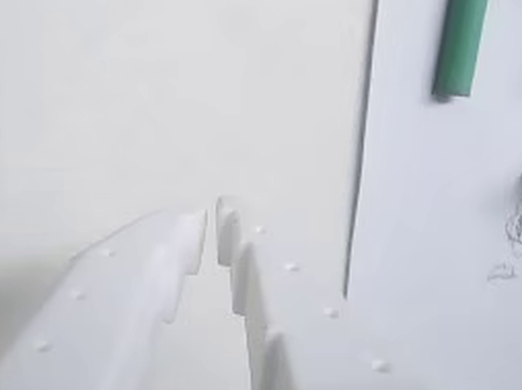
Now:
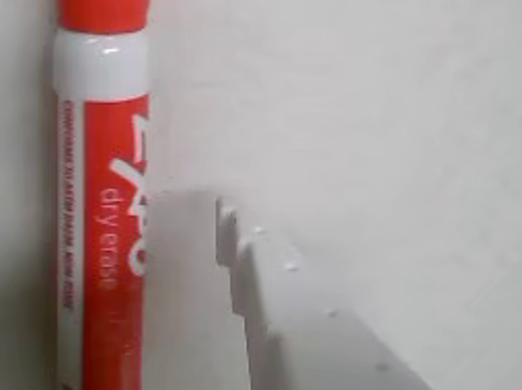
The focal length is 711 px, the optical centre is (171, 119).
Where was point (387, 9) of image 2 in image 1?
out of view
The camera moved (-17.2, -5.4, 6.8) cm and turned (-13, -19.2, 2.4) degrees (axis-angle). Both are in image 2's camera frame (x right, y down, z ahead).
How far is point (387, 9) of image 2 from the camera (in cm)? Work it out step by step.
Match in image 1: out of view, so can't triangulate
Depth ≈ 12.0 cm
